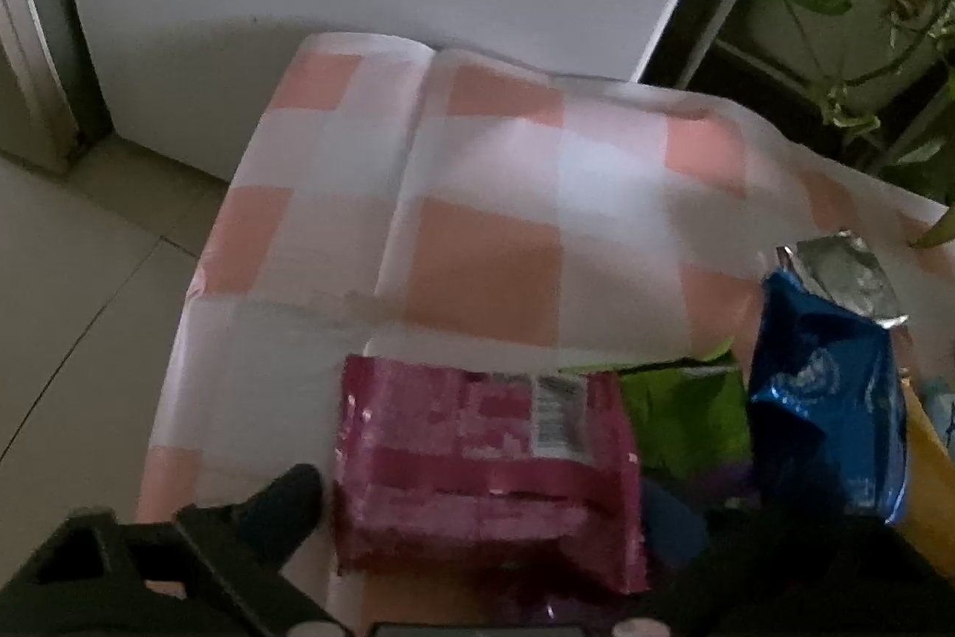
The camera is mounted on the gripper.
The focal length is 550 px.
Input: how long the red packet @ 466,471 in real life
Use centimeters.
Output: 8.3 cm
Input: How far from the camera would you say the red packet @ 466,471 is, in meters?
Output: 0.142 m
